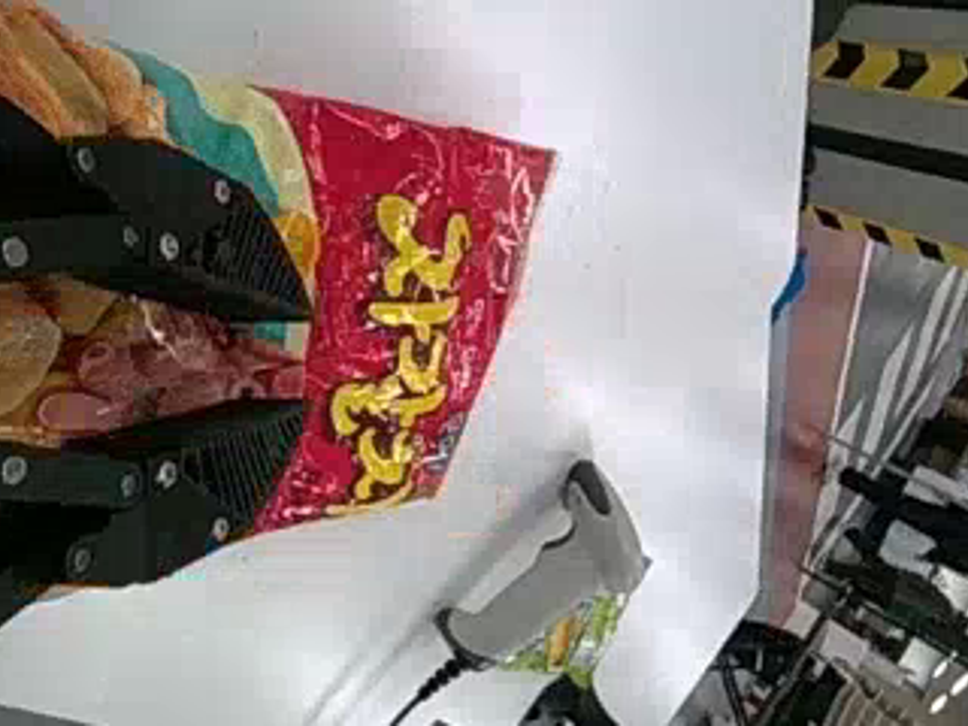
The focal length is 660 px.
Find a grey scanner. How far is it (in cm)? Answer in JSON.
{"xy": [591, 564], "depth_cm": 45.8}
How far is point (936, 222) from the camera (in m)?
2.239
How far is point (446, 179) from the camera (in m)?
0.267
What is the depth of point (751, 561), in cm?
135.0
